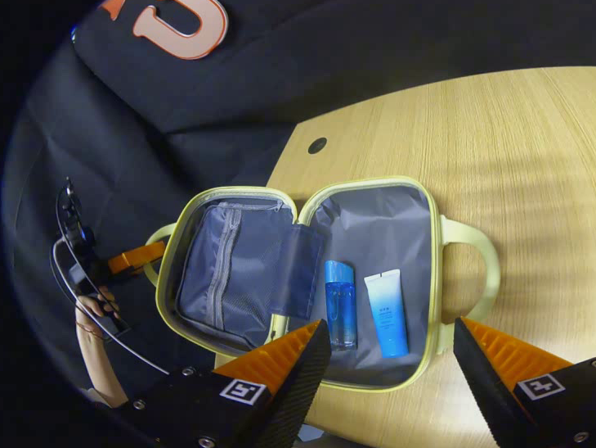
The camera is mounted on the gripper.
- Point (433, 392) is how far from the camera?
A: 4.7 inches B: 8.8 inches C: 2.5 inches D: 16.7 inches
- B
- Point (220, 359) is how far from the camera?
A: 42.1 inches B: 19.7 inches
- B
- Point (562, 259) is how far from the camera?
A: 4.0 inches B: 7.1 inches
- B
